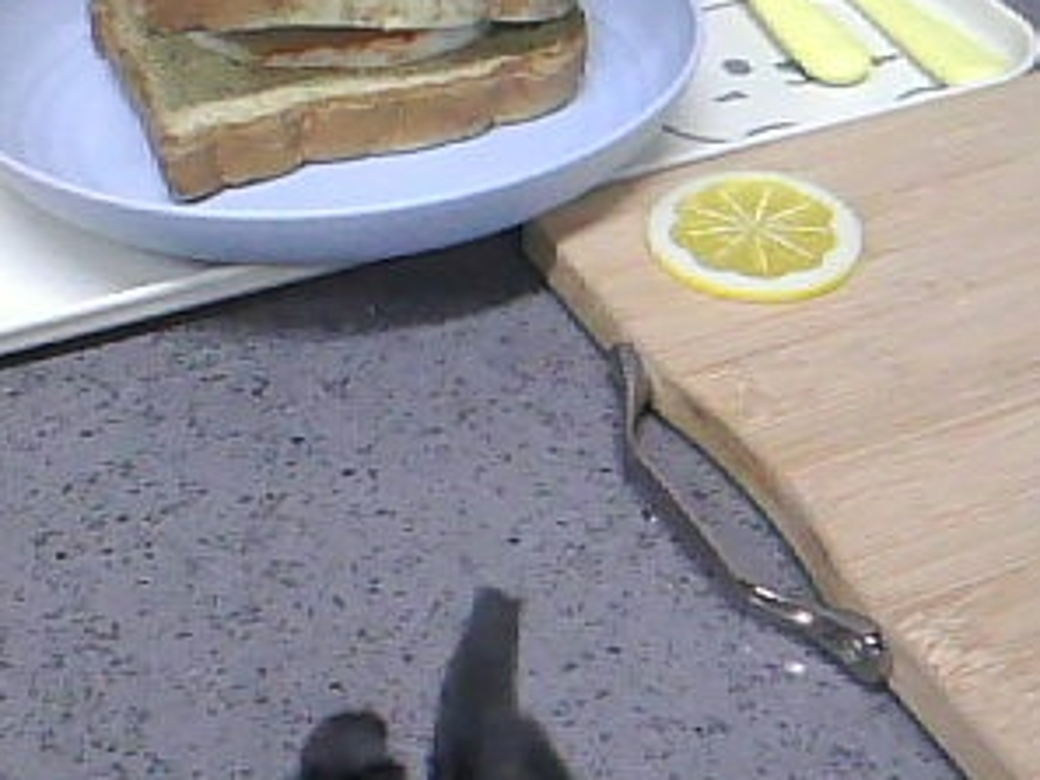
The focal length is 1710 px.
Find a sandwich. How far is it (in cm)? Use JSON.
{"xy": [309, 12], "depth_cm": 47.1}
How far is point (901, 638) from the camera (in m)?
0.357
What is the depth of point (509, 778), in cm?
10.7
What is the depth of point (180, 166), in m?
0.474
